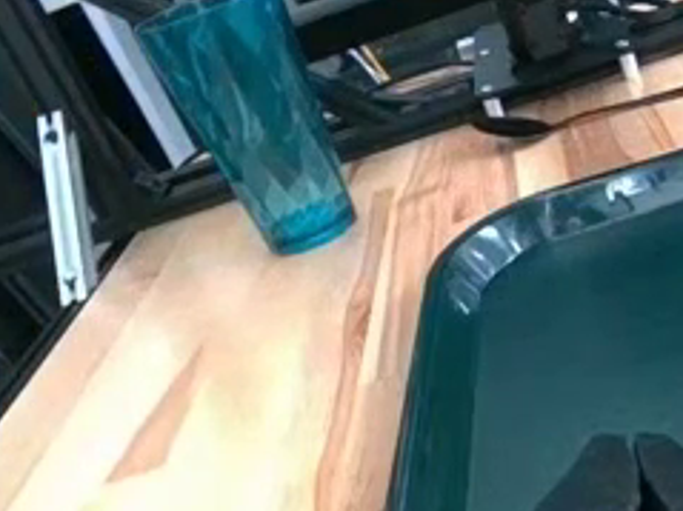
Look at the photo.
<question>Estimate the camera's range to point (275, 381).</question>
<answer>48.2cm</answer>
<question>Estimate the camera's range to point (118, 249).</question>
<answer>78.5cm</answer>
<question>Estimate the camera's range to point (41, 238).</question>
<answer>81.6cm</answer>
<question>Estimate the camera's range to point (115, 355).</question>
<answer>59.8cm</answer>
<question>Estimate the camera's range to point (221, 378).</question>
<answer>51.0cm</answer>
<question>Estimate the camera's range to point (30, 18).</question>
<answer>74.1cm</answer>
